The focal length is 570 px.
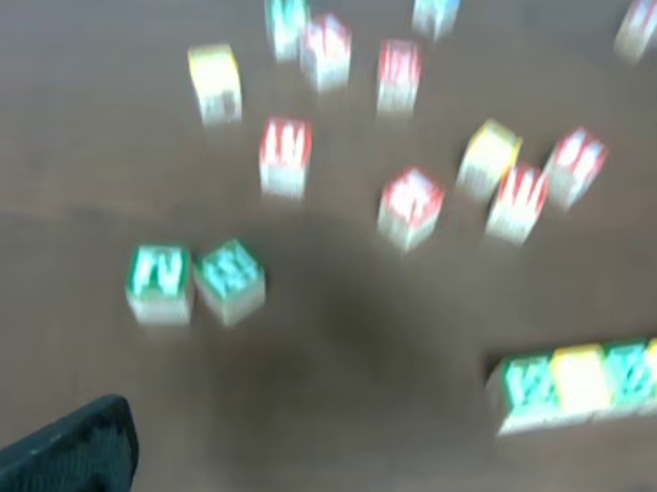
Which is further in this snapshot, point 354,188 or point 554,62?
point 554,62

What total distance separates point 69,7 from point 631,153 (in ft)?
1.550

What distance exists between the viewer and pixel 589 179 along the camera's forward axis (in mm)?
389

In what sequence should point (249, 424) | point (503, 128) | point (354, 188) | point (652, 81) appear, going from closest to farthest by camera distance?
point (249, 424) < point (354, 188) < point (503, 128) < point (652, 81)

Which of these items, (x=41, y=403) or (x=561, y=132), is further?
(x=561, y=132)

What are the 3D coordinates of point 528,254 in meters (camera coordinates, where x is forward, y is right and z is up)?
(0.378, 0.138, -0.006)

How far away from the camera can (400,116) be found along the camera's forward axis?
0.441 metres

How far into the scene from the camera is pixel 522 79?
47.3cm

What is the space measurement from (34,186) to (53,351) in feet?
0.387

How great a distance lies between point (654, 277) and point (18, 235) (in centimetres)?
41.4

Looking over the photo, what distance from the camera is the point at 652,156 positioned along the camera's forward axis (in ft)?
1.419

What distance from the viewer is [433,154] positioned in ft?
1.384

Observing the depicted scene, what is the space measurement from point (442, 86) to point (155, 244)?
256 mm

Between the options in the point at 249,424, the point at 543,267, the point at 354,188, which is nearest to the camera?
the point at 249,424

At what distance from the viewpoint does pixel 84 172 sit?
39.8cm

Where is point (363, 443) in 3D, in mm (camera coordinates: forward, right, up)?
(311, 20, -107)

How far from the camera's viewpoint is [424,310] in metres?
0.353

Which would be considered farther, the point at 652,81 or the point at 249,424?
the point at 652,81

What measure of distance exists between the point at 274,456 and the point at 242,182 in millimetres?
181

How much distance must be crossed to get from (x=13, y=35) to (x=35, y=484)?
0.476 m

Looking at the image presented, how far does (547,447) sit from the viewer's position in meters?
0.312

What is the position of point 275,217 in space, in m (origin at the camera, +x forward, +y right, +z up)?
(0.386, -0.033, 0.019)

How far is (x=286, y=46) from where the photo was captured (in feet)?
1.530
